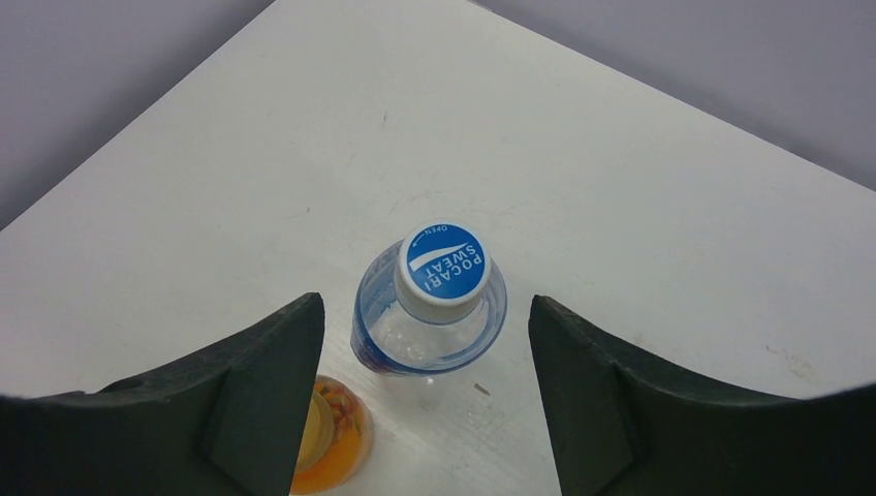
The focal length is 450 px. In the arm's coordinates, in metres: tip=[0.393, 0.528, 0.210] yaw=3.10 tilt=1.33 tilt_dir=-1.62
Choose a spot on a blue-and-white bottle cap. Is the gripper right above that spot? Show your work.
Blue-and-white bottle cap: pixel (445, 264)
Going straight down, the gripper lands at: (425, 302)
Error right in the image ~ 0.006 m
Error up in the image ~ 0.007 m
Image right, in the arm's axes = (cos(yaw), sin(yaw)) = (cos(3.10), sin(3.10)) = (-0.999, 0.042)
Image up, in the arm's axes = (-sin(yaw), cos(yaw)) = (-0.042, -0.999)
Move = error right * image right + error up * image up = 0.006 * (-0.999, 0.042) + 0.007 * (-0.042, -0.999) = (-0.006, -0.007) m
Target = tip + move = (0.393, 0.528) + (-0.006, -0.007) = (0.387, 0.521) m
Length of the move = sqrt((-0.006)**2 + (-0.007)**2) = 0.009 m
Lined up (within 0.02 m)? 0.009 < 0.02, so yes
